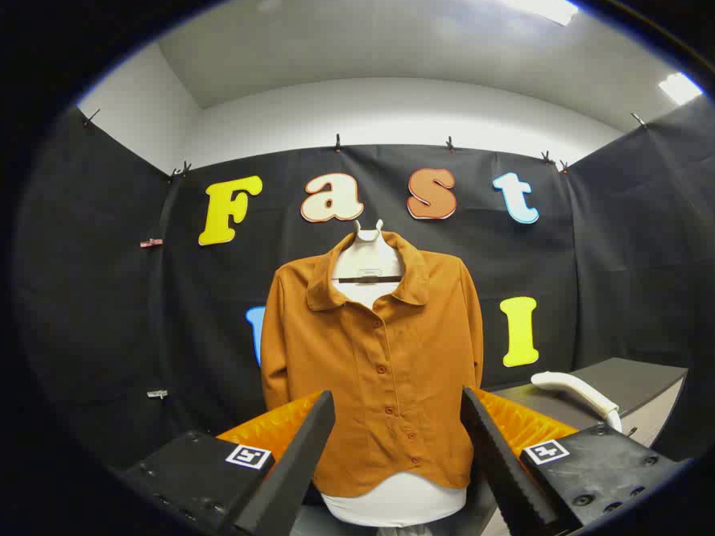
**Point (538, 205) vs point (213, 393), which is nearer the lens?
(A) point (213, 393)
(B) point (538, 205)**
A

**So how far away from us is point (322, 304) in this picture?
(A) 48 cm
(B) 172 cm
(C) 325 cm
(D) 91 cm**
A

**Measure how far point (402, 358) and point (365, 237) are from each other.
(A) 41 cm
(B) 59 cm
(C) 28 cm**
C

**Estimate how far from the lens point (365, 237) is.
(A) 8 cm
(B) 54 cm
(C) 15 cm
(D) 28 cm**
B

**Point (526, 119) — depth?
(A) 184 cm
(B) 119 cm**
B

